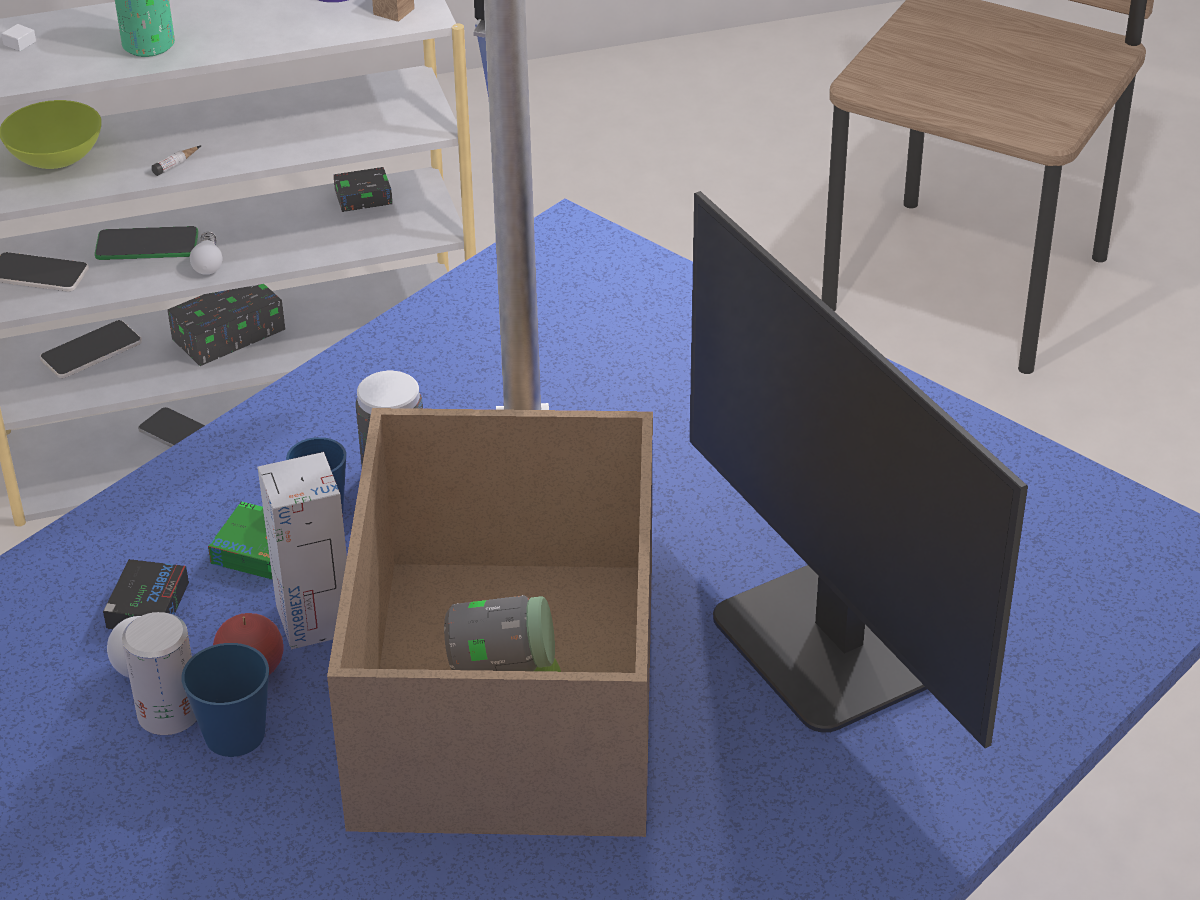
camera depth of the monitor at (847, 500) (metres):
2.38
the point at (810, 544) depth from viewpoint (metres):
2.49
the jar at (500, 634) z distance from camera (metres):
2.36
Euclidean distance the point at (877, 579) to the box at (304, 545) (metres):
0.60
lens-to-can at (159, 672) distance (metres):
2.40
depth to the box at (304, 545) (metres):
2.47
